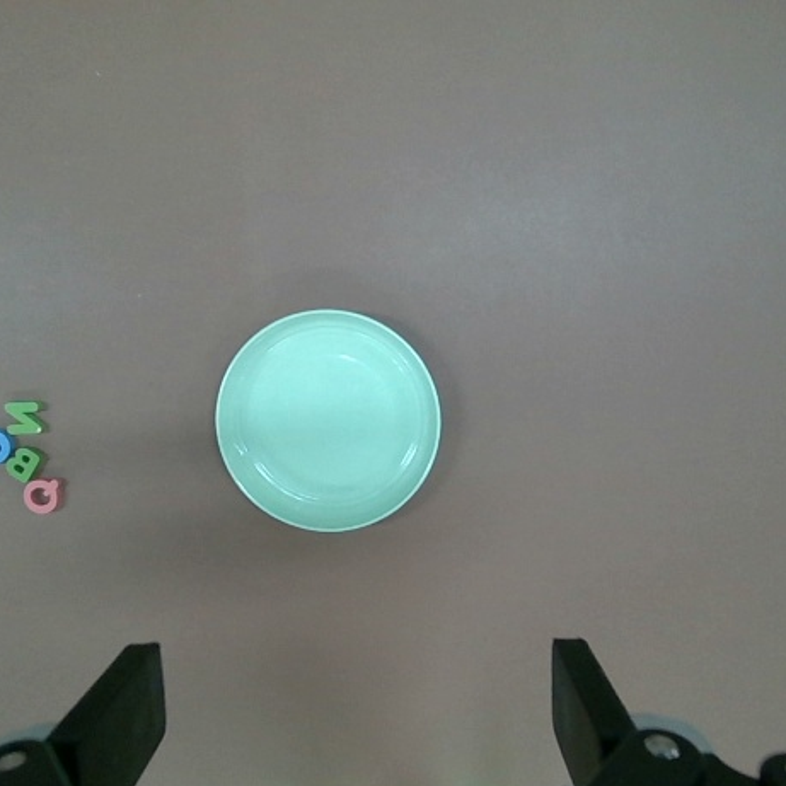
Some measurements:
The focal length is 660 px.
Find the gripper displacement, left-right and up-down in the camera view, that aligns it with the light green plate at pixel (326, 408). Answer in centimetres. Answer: left: 5.3, then up: 1.2
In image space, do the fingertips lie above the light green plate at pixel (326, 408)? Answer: no
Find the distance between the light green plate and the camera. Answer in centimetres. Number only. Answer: 60.3
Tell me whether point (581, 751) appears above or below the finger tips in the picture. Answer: below
